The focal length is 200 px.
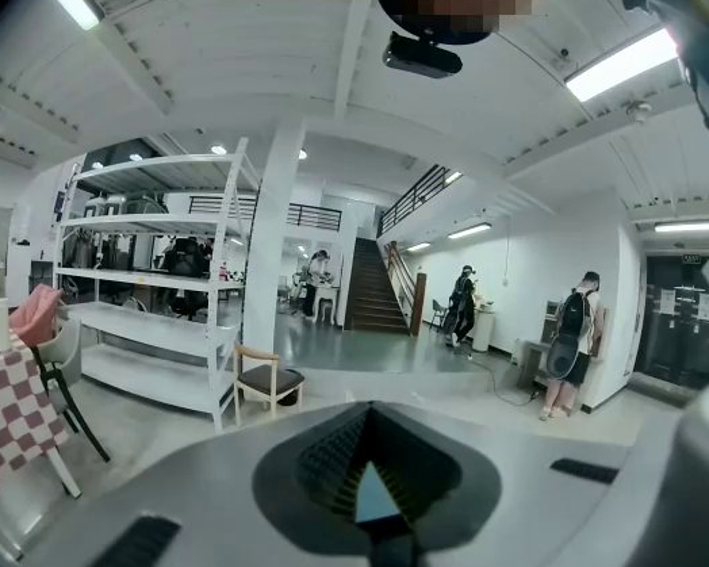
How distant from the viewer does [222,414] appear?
4.052 ft

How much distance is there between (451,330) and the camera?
3175 millimetres

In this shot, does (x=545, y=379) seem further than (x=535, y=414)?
Yes

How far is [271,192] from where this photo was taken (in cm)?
159.2

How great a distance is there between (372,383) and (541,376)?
2501 millimetres

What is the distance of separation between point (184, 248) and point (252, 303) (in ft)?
3.873

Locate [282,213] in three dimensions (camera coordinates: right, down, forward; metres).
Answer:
(-0.611, -0.601, 1.650)

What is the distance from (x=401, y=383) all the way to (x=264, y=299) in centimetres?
152.3

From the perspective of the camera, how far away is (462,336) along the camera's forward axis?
3189 mm

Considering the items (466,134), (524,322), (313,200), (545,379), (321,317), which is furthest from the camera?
(313,200)

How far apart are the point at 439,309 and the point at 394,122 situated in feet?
11.959

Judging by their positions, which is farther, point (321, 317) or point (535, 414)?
point (321, 317)

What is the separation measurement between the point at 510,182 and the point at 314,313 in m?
3.747

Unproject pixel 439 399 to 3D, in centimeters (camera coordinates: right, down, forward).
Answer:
(88.9, 122.2, 182.2)

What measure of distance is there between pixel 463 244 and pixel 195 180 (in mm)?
4682

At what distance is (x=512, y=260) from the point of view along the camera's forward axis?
2918 mm

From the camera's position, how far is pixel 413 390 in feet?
6.168

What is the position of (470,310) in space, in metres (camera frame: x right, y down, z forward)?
(1.979, 0.439, 3.137)

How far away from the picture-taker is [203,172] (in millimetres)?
1239

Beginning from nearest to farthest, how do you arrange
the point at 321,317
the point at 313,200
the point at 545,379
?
the point at 545,379 → the point at 321,317 → the point at 313,200

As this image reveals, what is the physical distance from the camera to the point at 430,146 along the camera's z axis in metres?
1.821

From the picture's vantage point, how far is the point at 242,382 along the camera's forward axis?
1.136 meters

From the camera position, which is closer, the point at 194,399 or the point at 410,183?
the point at 194,399
